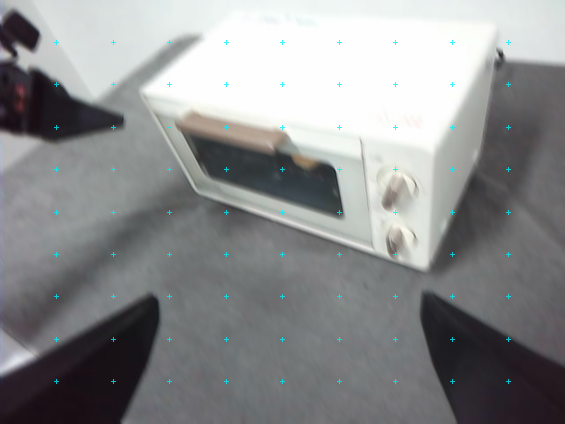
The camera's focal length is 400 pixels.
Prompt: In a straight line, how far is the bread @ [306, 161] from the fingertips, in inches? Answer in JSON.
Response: {"estimate_in": 12.4}

